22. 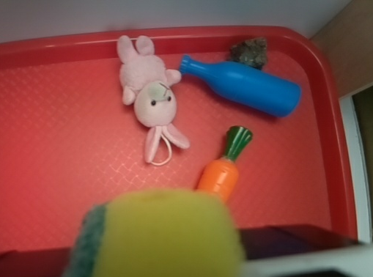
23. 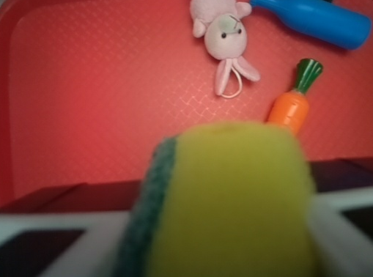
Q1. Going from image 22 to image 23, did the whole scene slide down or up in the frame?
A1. up

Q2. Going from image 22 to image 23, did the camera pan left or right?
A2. left

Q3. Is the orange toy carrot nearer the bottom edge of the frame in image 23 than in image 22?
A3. no

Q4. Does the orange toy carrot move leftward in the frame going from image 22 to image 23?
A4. no

